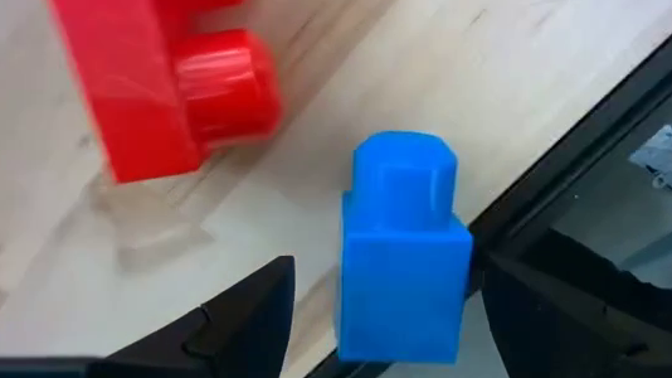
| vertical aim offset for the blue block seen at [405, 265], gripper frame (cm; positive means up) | +0.7 |
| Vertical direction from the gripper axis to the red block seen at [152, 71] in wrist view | up |
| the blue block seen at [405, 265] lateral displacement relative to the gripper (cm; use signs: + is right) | +0.3 |
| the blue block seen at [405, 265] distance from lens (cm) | 9.8 |
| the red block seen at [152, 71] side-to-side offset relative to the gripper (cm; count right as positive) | -5.0 |
